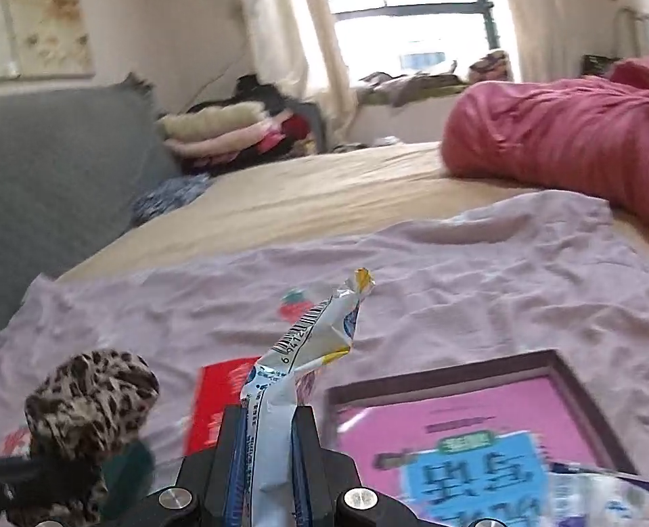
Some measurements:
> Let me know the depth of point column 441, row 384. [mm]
359
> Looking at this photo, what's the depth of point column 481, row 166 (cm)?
104.1
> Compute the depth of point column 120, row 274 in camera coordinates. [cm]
81.3
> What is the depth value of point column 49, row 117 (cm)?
108.1
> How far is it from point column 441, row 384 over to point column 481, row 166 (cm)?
83.5
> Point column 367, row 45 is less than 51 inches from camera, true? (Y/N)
N
